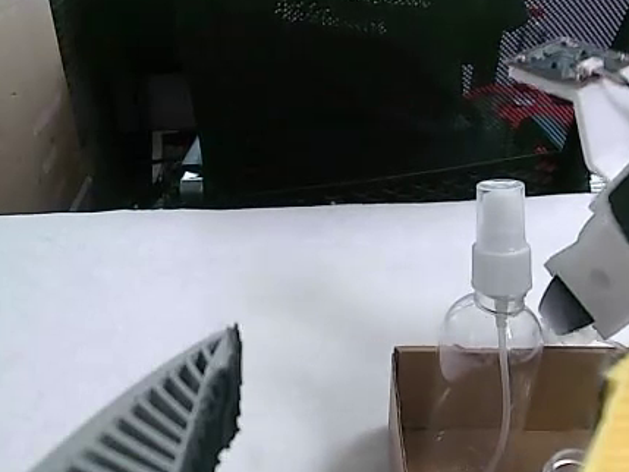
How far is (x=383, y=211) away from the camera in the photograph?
51.3cm

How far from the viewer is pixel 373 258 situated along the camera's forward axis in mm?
466

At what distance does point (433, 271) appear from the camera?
0.456 m

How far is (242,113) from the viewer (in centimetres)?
62.9

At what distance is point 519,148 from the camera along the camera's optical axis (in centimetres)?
68.5

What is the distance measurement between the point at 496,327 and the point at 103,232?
318mm

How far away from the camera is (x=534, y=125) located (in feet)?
2.195

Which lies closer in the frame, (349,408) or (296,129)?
(349,408)

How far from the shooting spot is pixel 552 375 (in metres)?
0.329

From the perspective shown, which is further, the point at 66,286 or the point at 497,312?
the point at 66,286

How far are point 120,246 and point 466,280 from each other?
238 mm

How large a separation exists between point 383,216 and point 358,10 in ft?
0.625

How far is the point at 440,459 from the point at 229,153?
0.417 m

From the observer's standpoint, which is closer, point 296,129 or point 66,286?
point 66,286

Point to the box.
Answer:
(408,466)

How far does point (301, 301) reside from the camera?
0.426 metres

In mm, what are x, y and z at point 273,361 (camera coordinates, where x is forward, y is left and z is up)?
(384, 24, -71)

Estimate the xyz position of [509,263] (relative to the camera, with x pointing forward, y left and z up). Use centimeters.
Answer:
(23.0, -6.6, -0.9)
